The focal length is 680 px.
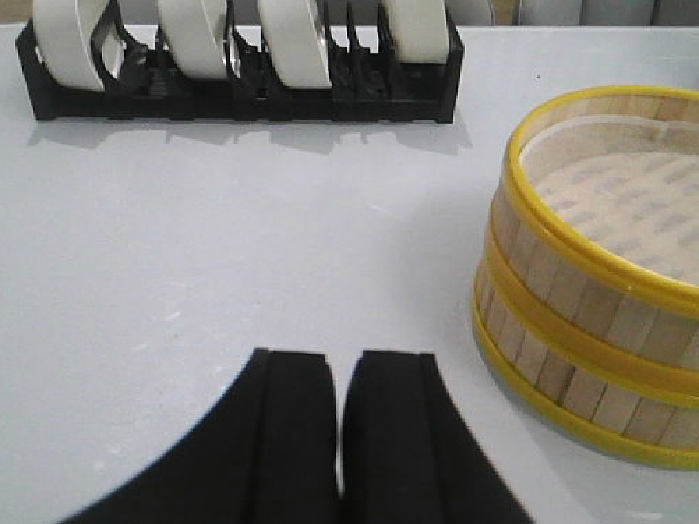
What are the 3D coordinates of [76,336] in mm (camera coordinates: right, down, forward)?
(-181, 49, 454)

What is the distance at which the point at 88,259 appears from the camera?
50.9cm

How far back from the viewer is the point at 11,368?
1.418 feet

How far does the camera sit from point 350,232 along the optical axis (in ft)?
1.80

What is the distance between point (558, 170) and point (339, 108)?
0.27 metres

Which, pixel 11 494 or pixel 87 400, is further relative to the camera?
pixel 87 400

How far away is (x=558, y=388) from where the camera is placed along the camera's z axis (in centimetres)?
40.2

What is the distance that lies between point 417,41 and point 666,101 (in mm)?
245

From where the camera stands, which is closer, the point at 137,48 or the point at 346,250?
the point at 346,250

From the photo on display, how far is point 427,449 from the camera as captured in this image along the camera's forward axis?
89mm

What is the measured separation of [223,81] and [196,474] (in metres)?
0.62

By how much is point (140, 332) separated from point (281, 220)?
0.15 metres

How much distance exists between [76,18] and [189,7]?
9.8 cm

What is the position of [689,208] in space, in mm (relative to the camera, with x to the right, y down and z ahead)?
(206, -33, 420)

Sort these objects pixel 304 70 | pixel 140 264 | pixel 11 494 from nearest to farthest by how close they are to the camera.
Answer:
pixel 11 494, pixel 140 264, pixel 304 70

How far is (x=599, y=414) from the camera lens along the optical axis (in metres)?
0.39

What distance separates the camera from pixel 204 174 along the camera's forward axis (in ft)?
1.96

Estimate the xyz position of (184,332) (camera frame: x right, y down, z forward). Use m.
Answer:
(-0.111, 0.047, 0.460)

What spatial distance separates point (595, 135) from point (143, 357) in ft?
1.09

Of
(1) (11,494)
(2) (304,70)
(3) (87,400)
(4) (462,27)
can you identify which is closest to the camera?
(1) (11,494)

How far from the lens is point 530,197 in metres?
0.37

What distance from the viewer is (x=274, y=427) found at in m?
0.09

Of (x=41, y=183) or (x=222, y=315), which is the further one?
(x=41, y=183)
